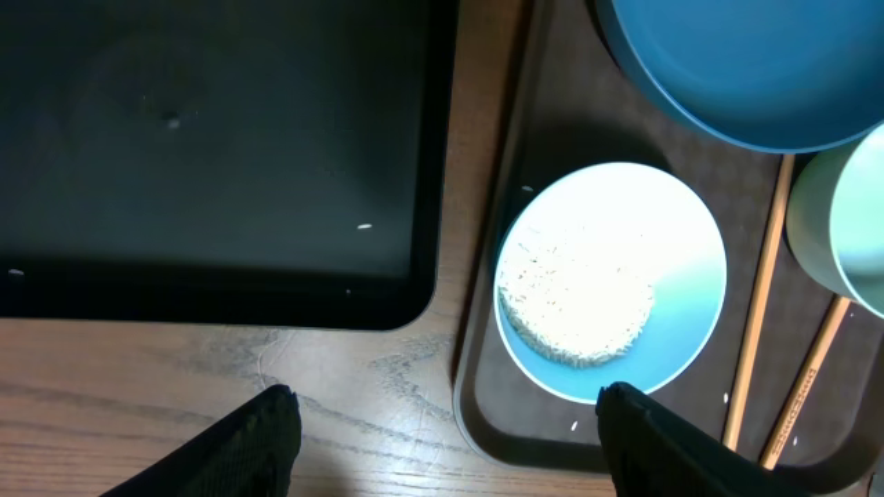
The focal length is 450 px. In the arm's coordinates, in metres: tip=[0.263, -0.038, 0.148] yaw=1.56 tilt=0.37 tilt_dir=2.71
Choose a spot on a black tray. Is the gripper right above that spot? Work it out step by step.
Black tray: at (225, 126)
Going straight down, the gripper lands at: (399, 277)
Error right in the picture ≈ -0.088 m
Error up in the picture ≈ 0.079 m
Picture right, in the arm's axes = (cos(yaw), sin(yaw)) = (cos(1.56), sin(1.56)) = (0.011, 1.000)
Picture up, in the arm's axes = (-sin(yaw), cos(yaw)) = (-1.000, 0.011)
Move = error right · picture right + error up · picture up = -0.088 · (0.011, 1.000) + 0.079 · (-1.000, 0.011) = (-0.080, -0.087) m
New position = tip + move = (0.263, -0.038) + (-0.080, -0.087) = (0.183, -0.125) m
Distance to move = √((-0.080)² + (-0.087)²) = 0.118 m
Lined up (within 0.02 m)? 0.118 ≥ 0.02, so no
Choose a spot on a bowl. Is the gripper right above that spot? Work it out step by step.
Bowl: at (640, 211)
Going straight down, the gripper lands at: (399, 277)
Error right in the picture ≈ 0.126 m
Error up in the picture ≈ 0.037 m
Picture right, in the arm's axes = (cos(yaw), sin(yaw)) = (cos(1.56), sin(1.56)) = (0.011, 1.000)
Picture up, in the arm's axes = (-sin(yaw), cos(yaw)) = (-1.000, 0.011)
Move = error right · picture right + error up · picture up = 0.126 · (0.011, 1.000) + 0.037 · (-1.000, 0.011) = (-0.036, 0.126) m
New position = tip + move = (0.263, -0.038) + (-0.036, 0.126) = (0.227, 0.088) m
Distance to move = √((-0.036)² + 0.126²) = 0.131 m
Lined up (within 0.02 m)? 0.131 ≥ 0.02, so no
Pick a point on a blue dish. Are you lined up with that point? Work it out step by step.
Blue dish: at (760, 69)
Going straight down, the gripper lands at: (399, 277)
Error right in the picture ≈ 0.210 m
Error up in the picture ≈ 0.120 m
Picture right, in the arm's axes = (cos(yaw), sin(yaw)) = (cos(1.56), sin(1.56)) = (0.011, 1.000)
Picture up, in the arm's axes = (-sin(yaw), cos(yaw)) = (-1.000, 0.011)
Move = error right · picture right + error up · picture up = 0.210 · (0.011, 1.000) + 0.120 · (-1.000, 0.011) = (-0.118, 0.211) m
New position = tip + move = (0.263, -0.038) + (-0.118, 0.211) = (0.145, 0.173) m
Distance to move = √((-0.118)² + 0.211²) = 0.242 m
Lined up (within 0.02 m)? 0.242 ≥ 0.02, so no
